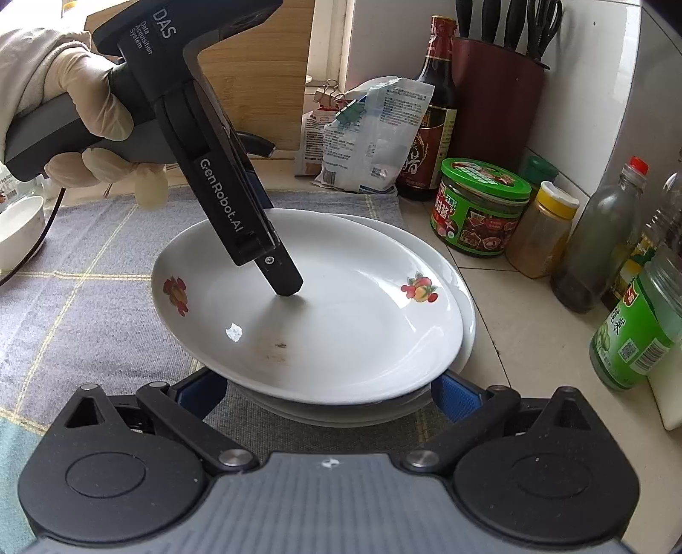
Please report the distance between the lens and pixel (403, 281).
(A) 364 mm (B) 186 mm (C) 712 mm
(B) 186 mm

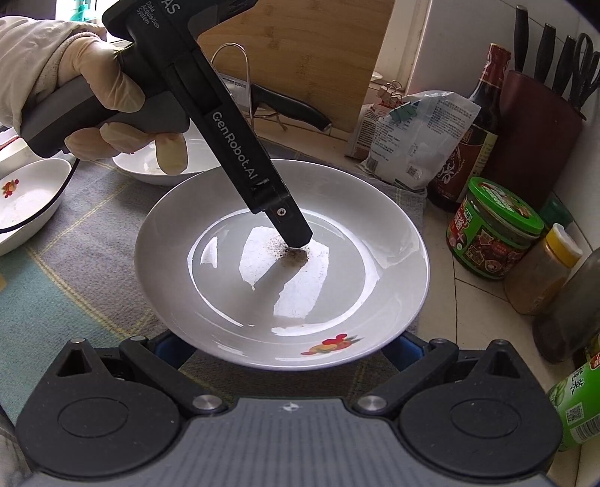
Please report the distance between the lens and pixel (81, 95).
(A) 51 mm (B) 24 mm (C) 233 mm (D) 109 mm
(D) 109 mm

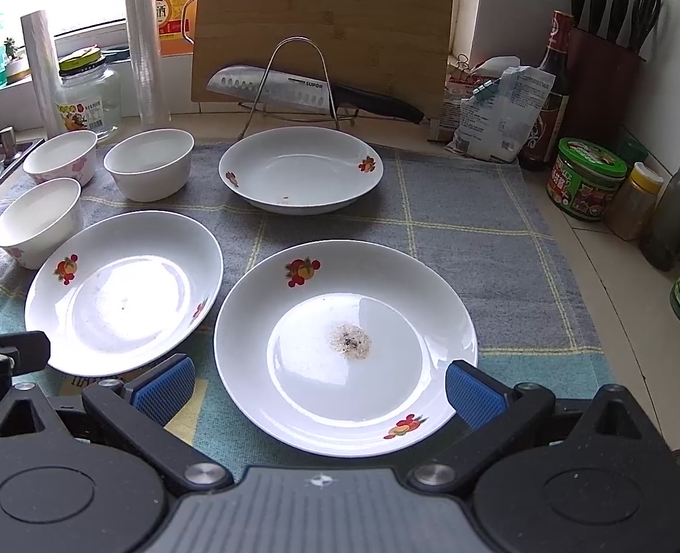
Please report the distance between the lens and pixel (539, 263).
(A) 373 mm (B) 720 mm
(A) 373 mm

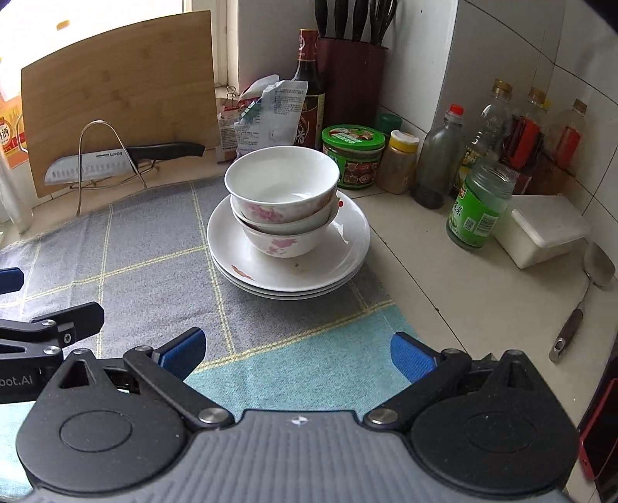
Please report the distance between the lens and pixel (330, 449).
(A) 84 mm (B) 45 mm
(B) 45 mm

